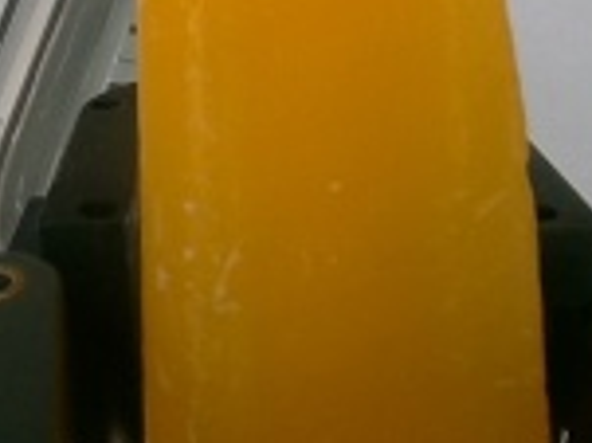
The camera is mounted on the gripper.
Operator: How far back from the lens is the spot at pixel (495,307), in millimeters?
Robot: approximately 74 millimeters
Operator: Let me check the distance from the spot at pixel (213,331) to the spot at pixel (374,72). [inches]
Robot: approximately 1.0 inches
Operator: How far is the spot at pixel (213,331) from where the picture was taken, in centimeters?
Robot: approximately 7.2 centimeters
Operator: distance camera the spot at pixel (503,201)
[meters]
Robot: approximately 0.075 meters
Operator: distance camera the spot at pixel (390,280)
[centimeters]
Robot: approximately 7.4 centimeters
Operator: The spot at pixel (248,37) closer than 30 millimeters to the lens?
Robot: no
